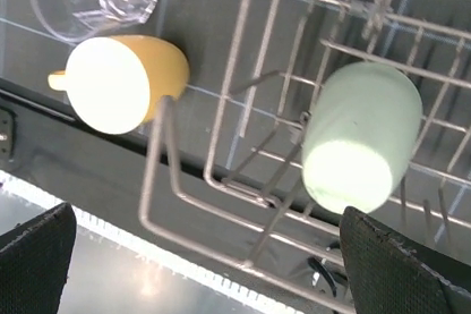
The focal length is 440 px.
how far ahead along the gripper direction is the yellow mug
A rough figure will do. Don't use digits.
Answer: twenty centimetres
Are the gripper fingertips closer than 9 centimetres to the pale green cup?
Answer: no
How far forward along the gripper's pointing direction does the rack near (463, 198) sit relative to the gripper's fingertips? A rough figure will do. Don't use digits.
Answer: fourteen centimetres
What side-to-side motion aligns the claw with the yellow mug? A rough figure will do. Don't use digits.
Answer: eight centimetres to the left
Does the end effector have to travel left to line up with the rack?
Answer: no
